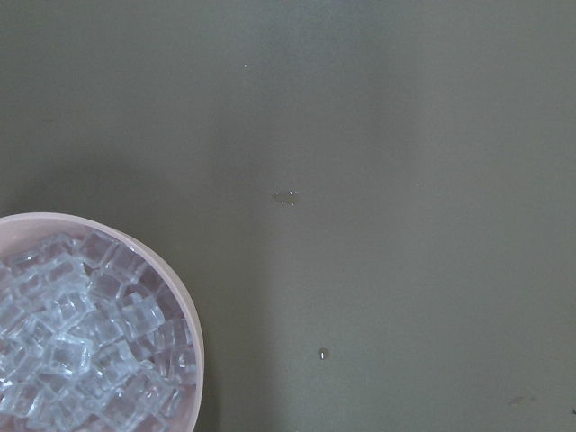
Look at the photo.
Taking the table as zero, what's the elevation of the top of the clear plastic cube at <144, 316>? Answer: Its top is 0.058 metres up.
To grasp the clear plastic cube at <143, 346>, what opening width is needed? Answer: The clear plastic cube at <143, 346>: about 0.015 metres.
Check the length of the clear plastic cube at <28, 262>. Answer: It comes to about 0.025 metres.
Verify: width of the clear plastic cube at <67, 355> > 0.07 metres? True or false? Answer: false
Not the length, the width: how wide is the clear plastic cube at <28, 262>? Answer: My estimate is 0.017 metres.
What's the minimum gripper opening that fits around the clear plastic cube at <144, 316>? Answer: Roughly 0.026 metres.
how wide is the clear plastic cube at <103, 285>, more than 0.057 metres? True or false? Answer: false
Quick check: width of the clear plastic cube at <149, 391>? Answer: Around 0.029 metres across.
